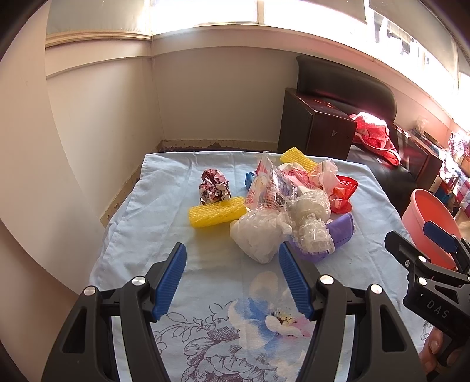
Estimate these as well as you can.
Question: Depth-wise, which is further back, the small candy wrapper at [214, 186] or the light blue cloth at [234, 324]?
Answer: the small candy wrapper

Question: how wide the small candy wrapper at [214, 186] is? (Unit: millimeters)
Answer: 48 mm

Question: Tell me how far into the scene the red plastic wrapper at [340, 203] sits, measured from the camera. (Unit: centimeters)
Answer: 25.6 cm

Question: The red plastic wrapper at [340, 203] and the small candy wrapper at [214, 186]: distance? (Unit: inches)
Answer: 8.0 in

